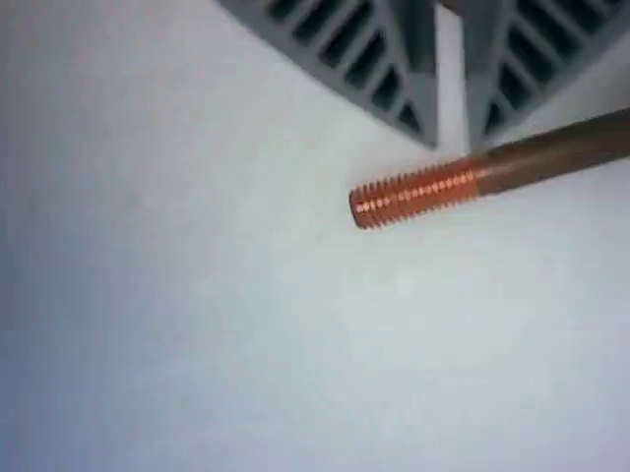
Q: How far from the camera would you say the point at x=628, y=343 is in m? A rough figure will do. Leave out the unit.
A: 0.20
